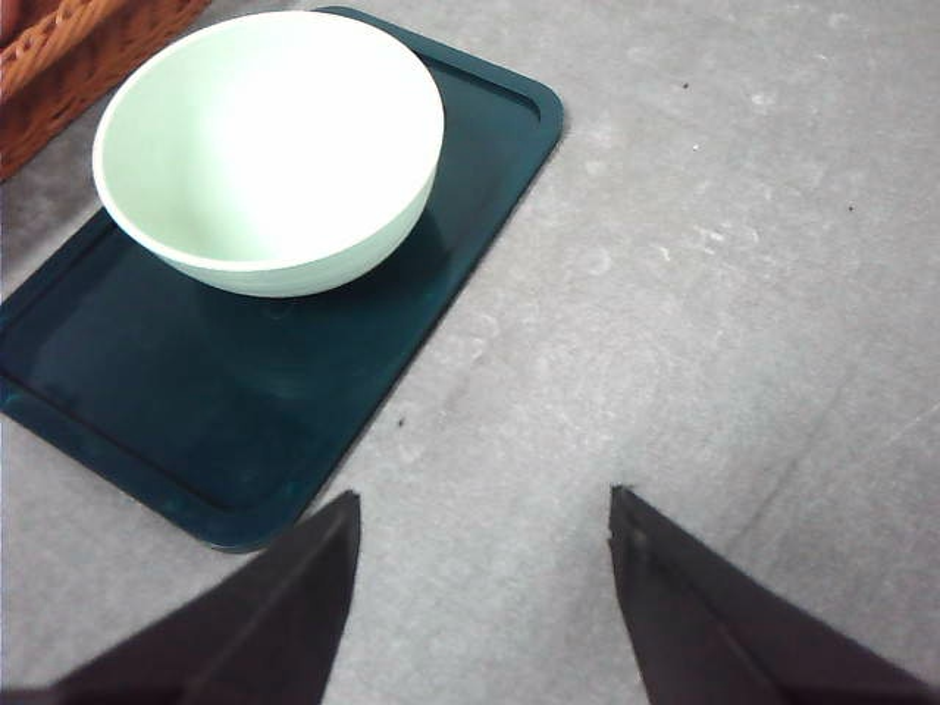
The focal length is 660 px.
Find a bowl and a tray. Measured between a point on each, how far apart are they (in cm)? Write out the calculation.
Bowl: pixel (268, 149), depth ≈ 31.4 cm
Tray: pixel (222, 397), depth ≈ 27.0 cm
Offset across the image ≈ 11.4 cm
Depth offset = 31.4 - 27.0 = 4.4 cm
Distance = sqrt(offset across the image^2 + depth offset^2) = sqrt(11.4^2 + 4.4^2) = 12.2 cm
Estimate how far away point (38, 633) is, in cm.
23.2
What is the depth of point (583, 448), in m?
0.267
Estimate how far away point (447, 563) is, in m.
0.246
